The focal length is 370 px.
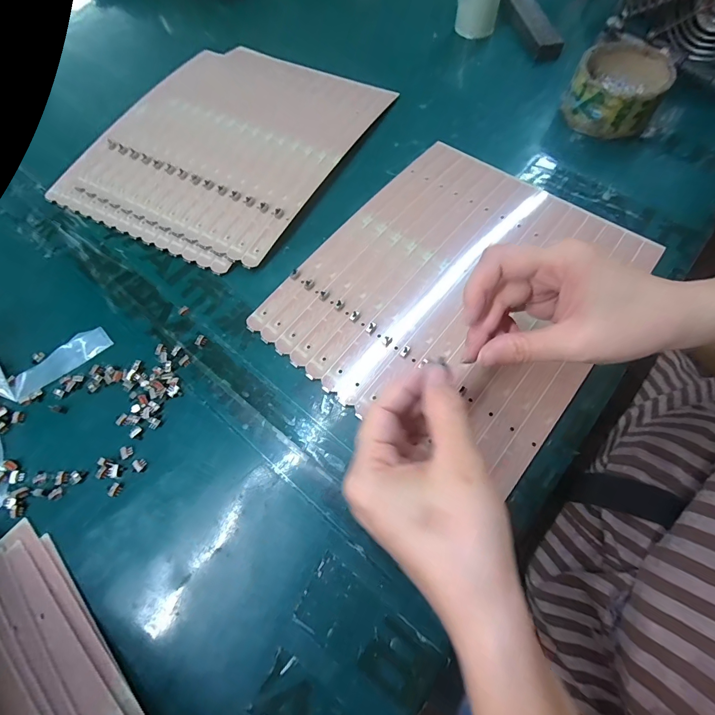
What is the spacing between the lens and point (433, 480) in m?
0.172

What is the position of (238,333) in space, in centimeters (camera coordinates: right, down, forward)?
(-10.2, -2.1, 32.0)

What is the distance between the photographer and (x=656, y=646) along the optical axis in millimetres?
209

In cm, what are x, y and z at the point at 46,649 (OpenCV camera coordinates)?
(-18.3, 17.2, 21.9)

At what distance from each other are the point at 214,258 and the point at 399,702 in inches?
13.95

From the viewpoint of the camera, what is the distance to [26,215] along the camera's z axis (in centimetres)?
38.9

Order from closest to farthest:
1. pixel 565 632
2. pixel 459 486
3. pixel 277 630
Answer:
pixel 459 486 → pixel 277 630 → pixel 565 632

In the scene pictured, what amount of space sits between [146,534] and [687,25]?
721mm

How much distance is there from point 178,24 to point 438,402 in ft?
2.201

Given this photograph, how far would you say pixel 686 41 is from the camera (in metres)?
0.421

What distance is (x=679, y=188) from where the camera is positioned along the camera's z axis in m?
0.362

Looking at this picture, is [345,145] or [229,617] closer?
[229,617]

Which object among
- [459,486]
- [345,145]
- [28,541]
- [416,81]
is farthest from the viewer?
[416,81]

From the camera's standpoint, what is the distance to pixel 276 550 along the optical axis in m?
0.250

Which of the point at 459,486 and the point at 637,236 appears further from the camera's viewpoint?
the point at 637,236

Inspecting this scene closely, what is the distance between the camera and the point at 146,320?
0.329 metres

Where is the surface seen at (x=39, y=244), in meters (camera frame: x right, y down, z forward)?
(-0.319, -0.113, 0.374)

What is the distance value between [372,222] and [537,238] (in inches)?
6.03

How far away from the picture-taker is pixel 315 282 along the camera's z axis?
1.077 feet

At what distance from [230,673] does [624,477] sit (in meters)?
0.342

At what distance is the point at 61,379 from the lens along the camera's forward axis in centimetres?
30.8

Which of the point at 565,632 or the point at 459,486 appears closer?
the point at 459,486

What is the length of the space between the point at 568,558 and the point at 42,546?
409 millimetres
